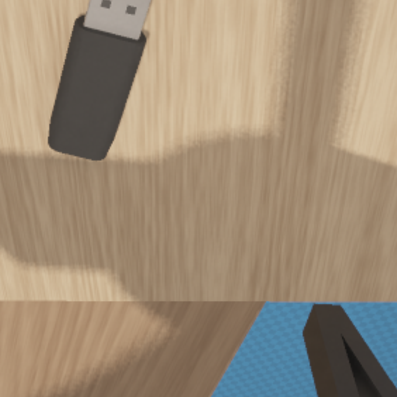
**Question:** Which of the USB stick @ x=100, y=65 and the spot at x=309, y=268 is at the front, depth-wise?
**Answer:** The USB stick @ x=100, y=65 is nearer the lens.

**Question:** Taking 99 mm as the threshold, is the spot at x=197, y=370 beyond it from the camera? True or false?
**Answer:** true

**Question:** Along the viewing direction, how far away is the spot at x=269, y=156?
**Answer:** Around 177 mm.

